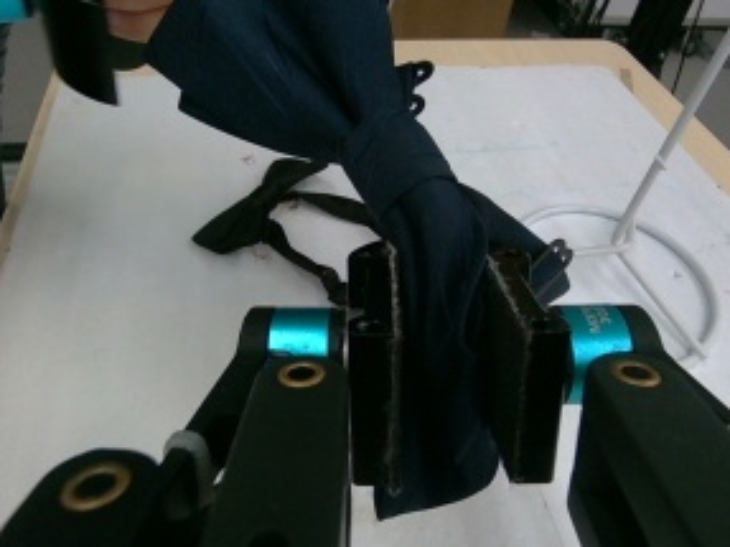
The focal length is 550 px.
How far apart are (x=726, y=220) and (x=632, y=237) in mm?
87

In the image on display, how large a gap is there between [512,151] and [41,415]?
0.361m

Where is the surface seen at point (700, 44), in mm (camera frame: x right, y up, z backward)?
(1353, 923, -2171)

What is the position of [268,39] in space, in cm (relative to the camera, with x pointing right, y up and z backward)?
(-1.5, 3.7, -8.7)

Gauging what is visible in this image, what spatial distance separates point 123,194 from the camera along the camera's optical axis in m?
0.369

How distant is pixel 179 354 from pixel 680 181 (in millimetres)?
388

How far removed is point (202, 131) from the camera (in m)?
0.422

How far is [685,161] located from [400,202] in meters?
0.456

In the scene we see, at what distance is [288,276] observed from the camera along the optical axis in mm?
331

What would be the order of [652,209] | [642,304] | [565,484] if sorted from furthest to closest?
[652,209], [642,304], [565,484]

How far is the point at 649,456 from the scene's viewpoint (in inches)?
2.08

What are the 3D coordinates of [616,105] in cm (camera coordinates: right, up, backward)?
(23.2, 15.5, -50.0)

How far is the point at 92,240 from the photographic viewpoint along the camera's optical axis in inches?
13.37

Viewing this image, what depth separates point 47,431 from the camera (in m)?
0.258

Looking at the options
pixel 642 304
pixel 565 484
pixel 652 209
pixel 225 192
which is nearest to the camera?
pixel 565 484

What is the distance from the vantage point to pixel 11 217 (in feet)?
1.143

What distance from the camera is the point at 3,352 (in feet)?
0.932

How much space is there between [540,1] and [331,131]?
7.746ft

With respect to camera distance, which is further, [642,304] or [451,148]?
[451,148]

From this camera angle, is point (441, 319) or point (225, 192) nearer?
point (441, 319)

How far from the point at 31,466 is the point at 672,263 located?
0.384m

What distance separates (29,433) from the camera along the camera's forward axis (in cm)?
25.6

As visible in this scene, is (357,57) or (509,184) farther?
(509,184)
